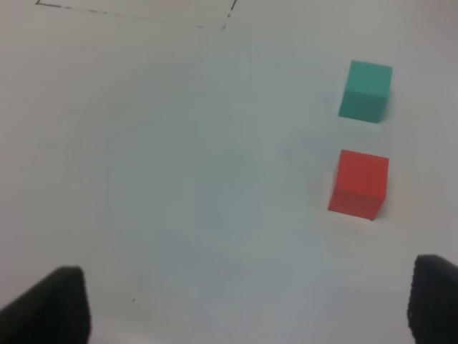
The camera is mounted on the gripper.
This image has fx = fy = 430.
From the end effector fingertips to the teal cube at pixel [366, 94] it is 13.0 inches.
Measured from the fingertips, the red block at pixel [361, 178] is 10.1 inches away.
